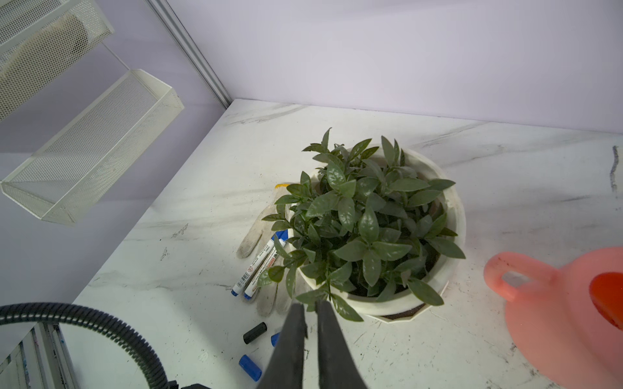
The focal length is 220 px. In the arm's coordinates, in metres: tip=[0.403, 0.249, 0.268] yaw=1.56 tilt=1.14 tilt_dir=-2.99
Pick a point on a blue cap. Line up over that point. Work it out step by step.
Blue cap: at (254, 371)
Spot straight below the gripper: (371, 346)
Gap right in the image ~ -0.161 m
Gap up in the image ~ -0.023 m
Image right, in the arm's axes = (cos(yaw), sin(yaw)) = (cos(1.56), sin(1.56)) = (0.011, 1.000)
Image up, in the arm's axes = (-sin(yaw), cos(yaw)) = (-1.000, 0.011)
Move = gap right * image right + gap up * image up = -0.161 * (0.011, 1.000) + (-0.023) * (-1.000, 0.011) = (0.021, -0.161) m
Goal = tip + move = (0.403, 0.249) + (0.021, -0.161) = (0.424, 0.088) m
Length of the move = sqrt(0.021**2 + (-0.161)**2) = 0.162 m
Lined up already (within 0.02 m)? 0.162 >= 0.02, so no
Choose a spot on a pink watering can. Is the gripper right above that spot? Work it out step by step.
Pink watering can: at (563, 310)
Spot straight below the gripper: (371, 346)
Gap right in the image ~ 0.153 m
Gap up in the image ~ 0.012 m
Image right, in the arm's axes = (cos(yaw), sin(yaw)) = (cos(1.56), sin(1.56)) = (0.011, 1.000)
Image up, in the arm's axes = (-sin(yaw), cos(yaw)) = (-1.000, 0.011)
Move = gap right * image right + gap up * image up = 0.153 * (0.011, 1.000) + 0.012 * (-1.000, 0.011) = (-0.010, 0.153) m
Goal = tip + move = (0.403, 0.249) + (-0.010, 0.153) = (0.393, 0.402) m
Length of the move = sqrt((-0.010)**2 + 0.153**2) = 0.153 m
Lined up (within 0.02 m)? 0.153 >= 0.02, so no
